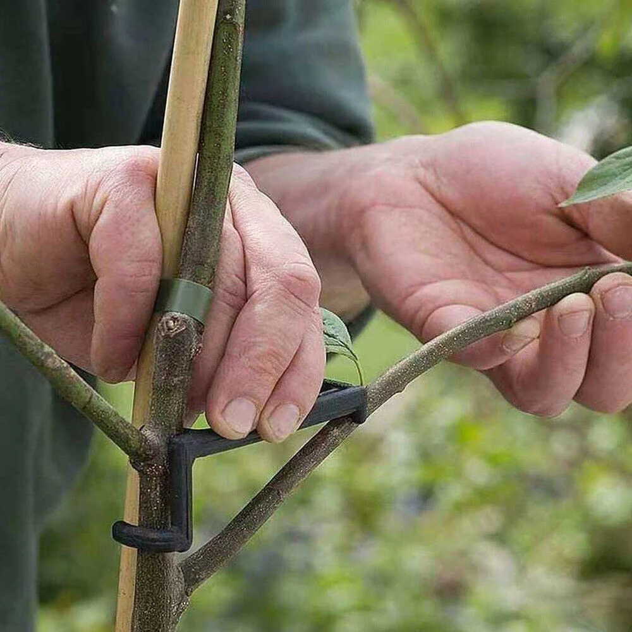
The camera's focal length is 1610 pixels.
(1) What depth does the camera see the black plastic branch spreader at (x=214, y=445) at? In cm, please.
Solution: about 52.2 centimetres
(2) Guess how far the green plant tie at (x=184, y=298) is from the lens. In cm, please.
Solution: about 52.3 centimetres
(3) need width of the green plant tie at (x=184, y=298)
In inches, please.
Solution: about 0.4 inches
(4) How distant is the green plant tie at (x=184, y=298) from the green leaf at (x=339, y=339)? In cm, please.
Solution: about 8.9 centimetres
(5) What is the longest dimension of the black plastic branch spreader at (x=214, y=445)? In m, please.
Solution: about 0.093 metres
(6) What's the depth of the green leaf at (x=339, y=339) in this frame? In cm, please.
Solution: about 59.4 centimetres
